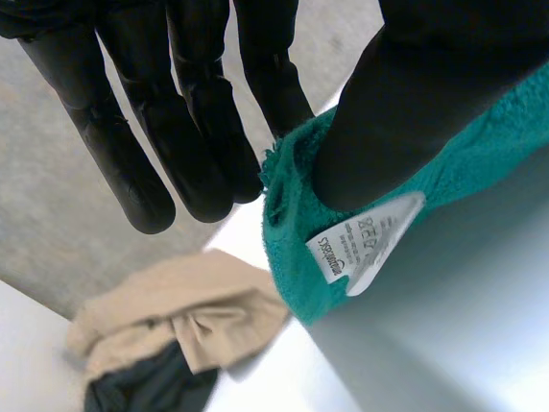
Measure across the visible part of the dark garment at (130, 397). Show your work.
Physical span: about 13.3 cm
Endpoints: (85, 397), (208, 397)
Apparent span = 208 - 85 = 123 px
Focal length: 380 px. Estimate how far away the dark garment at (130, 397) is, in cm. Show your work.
Depth = focal length * physical span / apparent span = 380 * 13.3 / 123 = 41.1 cm
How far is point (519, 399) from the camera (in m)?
0.223
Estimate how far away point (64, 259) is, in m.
0.706
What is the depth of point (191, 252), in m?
0.786
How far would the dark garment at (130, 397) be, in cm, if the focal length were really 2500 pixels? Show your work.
Depth = focal length * physical span / apparent span = 2500 * 13.3 / 123 = 270.3 cm
